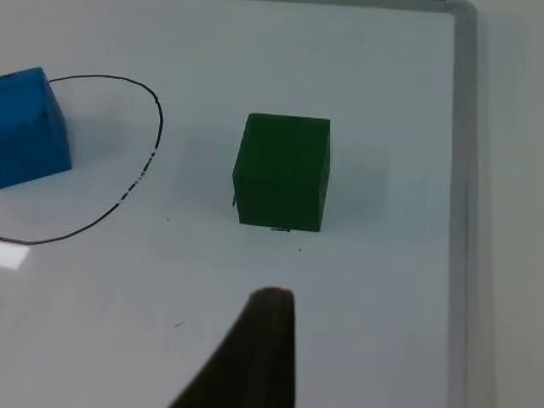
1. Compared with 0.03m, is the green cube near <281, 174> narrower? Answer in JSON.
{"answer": false}
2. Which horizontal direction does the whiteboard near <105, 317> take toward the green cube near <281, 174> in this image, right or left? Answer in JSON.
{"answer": "right"}
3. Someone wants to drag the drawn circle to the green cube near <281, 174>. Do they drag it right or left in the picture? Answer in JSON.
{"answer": "right"}
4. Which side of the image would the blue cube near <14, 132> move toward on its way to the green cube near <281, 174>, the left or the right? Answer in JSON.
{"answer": "right"}
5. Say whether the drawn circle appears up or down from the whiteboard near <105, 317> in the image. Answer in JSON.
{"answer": "up"}
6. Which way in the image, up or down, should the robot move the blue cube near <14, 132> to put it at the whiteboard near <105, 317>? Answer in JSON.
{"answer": "down"}
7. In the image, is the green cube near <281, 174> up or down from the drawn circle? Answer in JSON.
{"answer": "down"}
